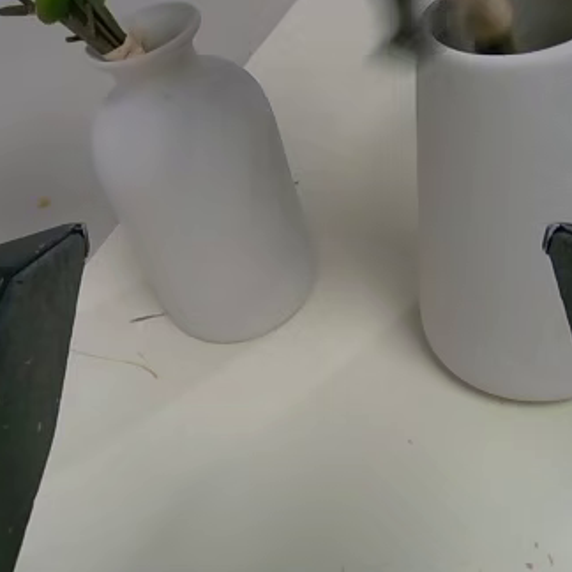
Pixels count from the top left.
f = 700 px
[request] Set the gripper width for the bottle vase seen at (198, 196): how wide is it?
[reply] 7.3 cm
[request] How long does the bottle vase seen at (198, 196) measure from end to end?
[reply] 14.9 cm
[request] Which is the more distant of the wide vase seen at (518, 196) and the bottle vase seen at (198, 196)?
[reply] the bottle vase
